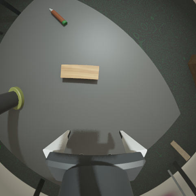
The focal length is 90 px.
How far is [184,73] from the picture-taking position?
3.068ft

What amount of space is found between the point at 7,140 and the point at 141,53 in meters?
0.81

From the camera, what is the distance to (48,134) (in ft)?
0.99

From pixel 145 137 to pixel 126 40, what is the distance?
1.207ft

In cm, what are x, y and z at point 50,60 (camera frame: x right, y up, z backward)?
(-14.9, 11.7, -24.5)

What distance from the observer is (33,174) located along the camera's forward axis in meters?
1.32

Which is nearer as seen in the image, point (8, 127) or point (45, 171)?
point (8, 127)

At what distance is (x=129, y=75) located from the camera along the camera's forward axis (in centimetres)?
26.7

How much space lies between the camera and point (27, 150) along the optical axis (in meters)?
0.32

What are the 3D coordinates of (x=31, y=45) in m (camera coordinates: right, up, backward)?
(-0.232, 0.185, -0.226)

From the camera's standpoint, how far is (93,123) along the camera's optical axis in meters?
0.30

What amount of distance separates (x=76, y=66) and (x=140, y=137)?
1.158 ft

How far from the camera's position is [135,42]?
9.59 inches

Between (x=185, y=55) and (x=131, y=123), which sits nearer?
(x=131, y=123)

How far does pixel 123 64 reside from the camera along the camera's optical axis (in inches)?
10.22

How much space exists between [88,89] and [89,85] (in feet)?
0.04
